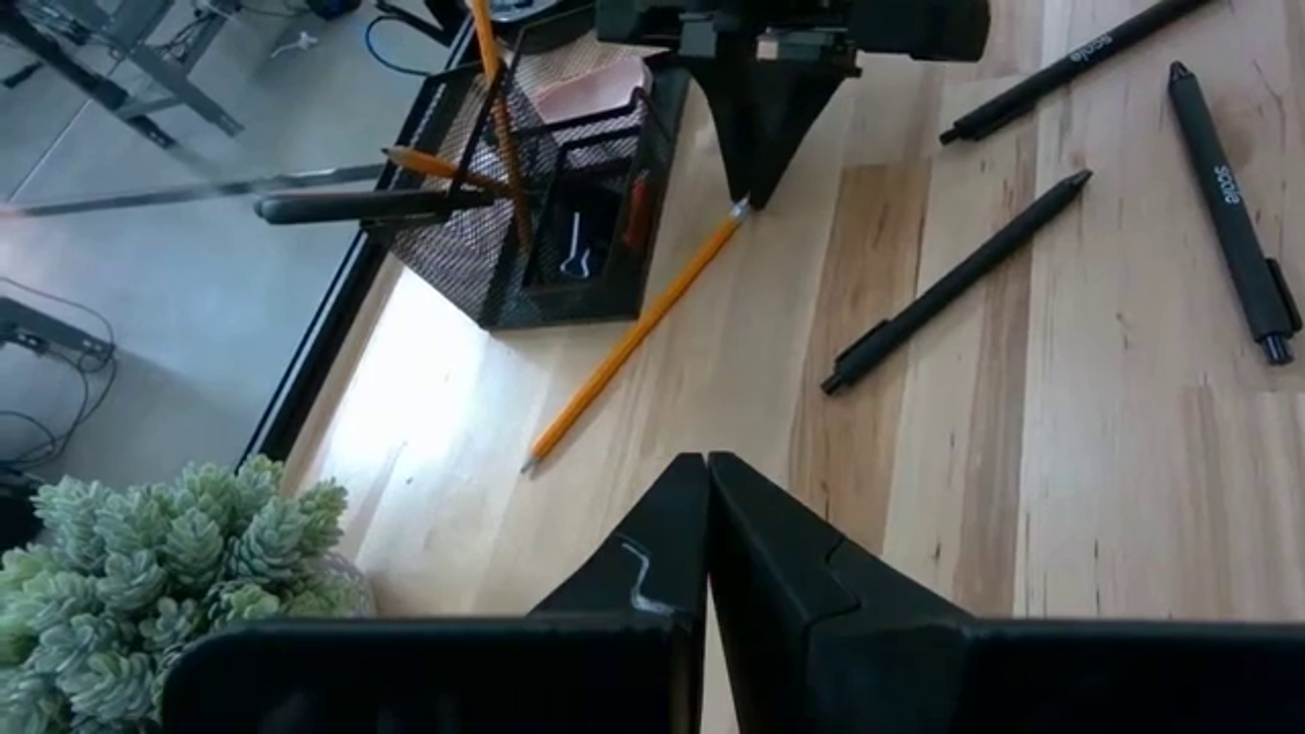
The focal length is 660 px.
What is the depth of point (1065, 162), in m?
0.288
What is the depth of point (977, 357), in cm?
26.4
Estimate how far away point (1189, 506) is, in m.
0.213
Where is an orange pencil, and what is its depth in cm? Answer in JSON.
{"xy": [655, 315], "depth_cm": 33.9}
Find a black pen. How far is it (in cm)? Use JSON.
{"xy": [890, 335], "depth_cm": 27.8}
